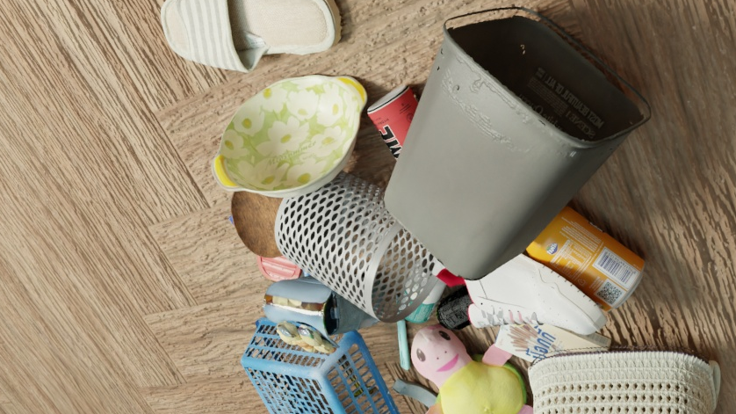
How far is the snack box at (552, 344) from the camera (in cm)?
113.4
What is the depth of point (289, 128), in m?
1.004
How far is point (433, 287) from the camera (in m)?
1.129
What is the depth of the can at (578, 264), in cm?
99.7
